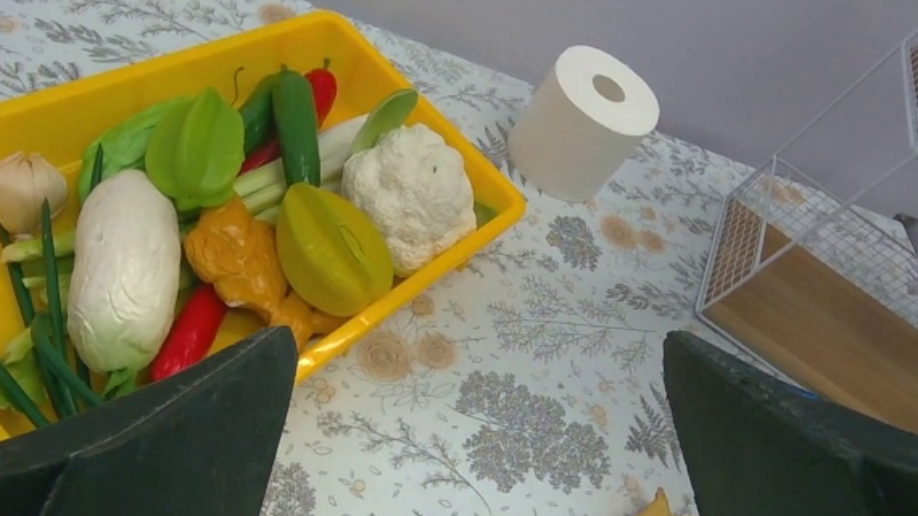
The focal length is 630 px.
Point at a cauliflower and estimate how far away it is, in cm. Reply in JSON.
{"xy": [411, 186], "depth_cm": 43.6}
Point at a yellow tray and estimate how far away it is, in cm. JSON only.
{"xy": [53, 121], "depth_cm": 39.6}
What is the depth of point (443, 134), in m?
0.515
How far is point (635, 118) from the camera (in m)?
0.565
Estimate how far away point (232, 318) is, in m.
0.414
